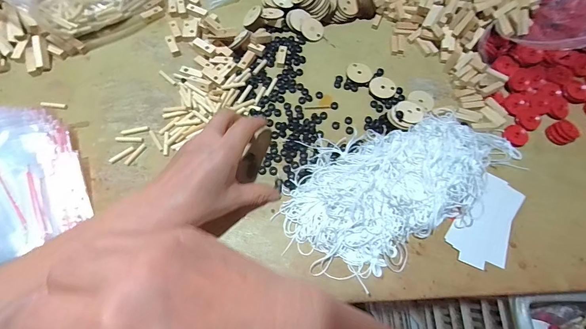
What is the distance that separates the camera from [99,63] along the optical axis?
0.417 meters

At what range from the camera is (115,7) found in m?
0.432

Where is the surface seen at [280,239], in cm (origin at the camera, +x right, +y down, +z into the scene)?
(-1.3, 8.0, 33.2)

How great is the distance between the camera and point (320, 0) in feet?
1.431

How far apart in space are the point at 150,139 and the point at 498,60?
46.3 centimetres

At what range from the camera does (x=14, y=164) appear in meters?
0.336

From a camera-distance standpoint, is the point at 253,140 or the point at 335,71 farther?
the point at 335,71

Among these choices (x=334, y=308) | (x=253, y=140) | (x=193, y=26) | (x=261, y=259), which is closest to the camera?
(x=334, y=308)

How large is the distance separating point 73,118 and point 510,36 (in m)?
0.559

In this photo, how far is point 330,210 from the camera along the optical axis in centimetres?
32.3

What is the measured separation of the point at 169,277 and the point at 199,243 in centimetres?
3.0

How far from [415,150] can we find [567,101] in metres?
0.239

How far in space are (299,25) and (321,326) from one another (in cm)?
39.9

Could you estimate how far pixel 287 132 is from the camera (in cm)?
38.5

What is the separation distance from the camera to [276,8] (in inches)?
17.54

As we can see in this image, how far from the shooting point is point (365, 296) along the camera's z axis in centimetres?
31.1

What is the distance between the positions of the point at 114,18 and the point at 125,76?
9.5 centimetres

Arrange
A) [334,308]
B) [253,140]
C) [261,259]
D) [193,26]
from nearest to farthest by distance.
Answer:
[334,308]
[261,259]
[253,140]
[193,26]

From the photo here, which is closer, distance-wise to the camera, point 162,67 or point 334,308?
point 334,308

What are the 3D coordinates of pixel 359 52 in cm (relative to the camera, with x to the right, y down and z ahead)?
(9.5, -15.9, 44.2)

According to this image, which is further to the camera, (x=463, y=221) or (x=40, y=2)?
(x=40, y=2)

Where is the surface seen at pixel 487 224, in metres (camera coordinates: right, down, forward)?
(0.212, 0.065, 0.339)

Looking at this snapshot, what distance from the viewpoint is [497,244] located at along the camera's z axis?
335 millimetres
